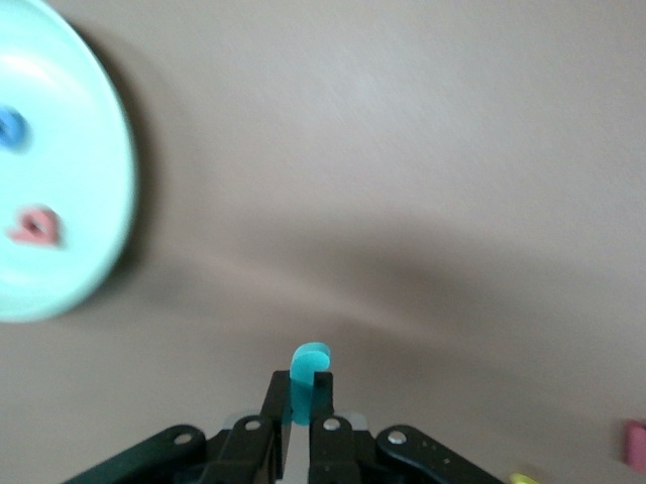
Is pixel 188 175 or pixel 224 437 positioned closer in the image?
pixel 224 437

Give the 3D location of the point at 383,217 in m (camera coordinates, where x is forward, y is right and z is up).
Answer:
(0.225, 0.033, 0.017)

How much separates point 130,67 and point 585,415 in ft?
1.113

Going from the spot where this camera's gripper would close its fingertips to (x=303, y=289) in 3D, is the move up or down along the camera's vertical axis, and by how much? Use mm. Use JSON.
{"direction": "up", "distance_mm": 36}

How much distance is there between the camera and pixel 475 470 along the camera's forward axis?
95 mm

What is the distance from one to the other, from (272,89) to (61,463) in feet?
1.041

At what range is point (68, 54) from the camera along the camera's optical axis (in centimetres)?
22.0

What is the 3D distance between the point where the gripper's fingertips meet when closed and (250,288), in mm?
96

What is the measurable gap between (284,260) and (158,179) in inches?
3.62

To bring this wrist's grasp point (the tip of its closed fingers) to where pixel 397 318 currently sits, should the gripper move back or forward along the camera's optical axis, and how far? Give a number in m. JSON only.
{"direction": "forward", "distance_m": 0.071}

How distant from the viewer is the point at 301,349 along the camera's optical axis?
0.155 metres

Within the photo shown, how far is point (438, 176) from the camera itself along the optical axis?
0.709 ft

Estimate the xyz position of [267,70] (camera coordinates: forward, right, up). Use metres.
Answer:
(0.219, -0.033, 0.099)

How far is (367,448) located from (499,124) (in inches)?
6.85

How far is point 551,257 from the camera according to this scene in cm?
21.5

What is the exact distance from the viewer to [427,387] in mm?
241

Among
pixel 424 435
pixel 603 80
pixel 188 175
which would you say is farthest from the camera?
pixel 188 175

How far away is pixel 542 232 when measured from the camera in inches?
8.39

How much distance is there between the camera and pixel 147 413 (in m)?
0.276

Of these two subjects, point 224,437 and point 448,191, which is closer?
point 224,437

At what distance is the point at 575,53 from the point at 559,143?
4.4 centimetres

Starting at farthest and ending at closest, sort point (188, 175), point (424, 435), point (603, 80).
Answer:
point (188, 175)
point (603, 80)
point (424, 435)

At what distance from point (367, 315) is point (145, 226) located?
0.150 m

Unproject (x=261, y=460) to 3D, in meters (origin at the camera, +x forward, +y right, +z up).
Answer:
(0.100, -0.017, -0.055)

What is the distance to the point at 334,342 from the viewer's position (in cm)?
24.4

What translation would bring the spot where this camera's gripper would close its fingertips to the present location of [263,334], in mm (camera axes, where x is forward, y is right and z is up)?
(86, -29, 6)

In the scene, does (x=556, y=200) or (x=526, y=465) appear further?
(x=526, y=465)
